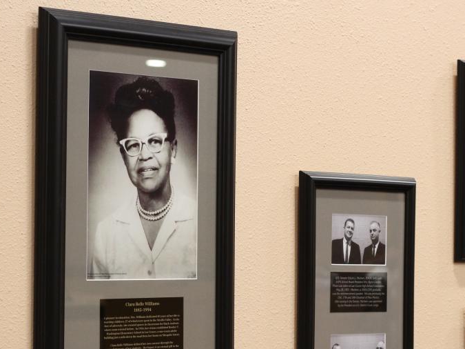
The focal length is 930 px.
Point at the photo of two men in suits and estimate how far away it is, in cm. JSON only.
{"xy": [358, 240], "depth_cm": 182.4}
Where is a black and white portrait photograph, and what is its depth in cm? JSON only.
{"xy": [142, 178], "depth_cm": 168.2}
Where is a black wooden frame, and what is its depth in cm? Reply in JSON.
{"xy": [54, 221], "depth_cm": 162.0}
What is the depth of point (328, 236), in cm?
179.9
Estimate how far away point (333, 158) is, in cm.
182.3
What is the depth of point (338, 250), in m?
1.81
